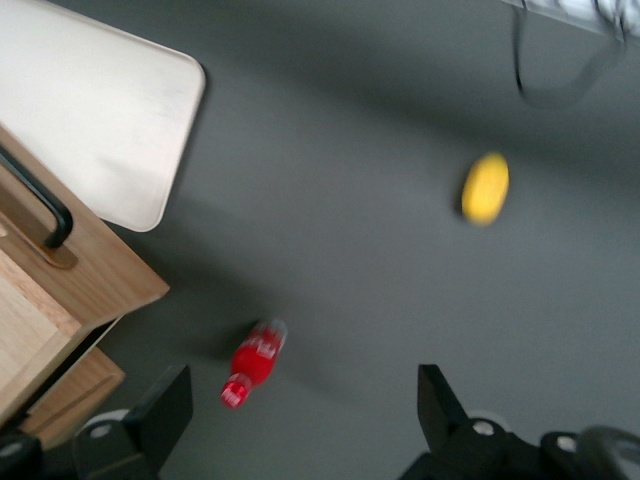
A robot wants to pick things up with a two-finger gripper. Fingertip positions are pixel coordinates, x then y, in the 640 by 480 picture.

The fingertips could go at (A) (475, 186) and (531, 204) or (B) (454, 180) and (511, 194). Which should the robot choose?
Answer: B

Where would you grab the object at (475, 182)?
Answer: [[458, 182], [506, 197]]

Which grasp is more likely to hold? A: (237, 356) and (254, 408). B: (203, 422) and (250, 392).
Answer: A

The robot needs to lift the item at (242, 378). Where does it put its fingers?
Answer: [[212, 383], [269, 381]]

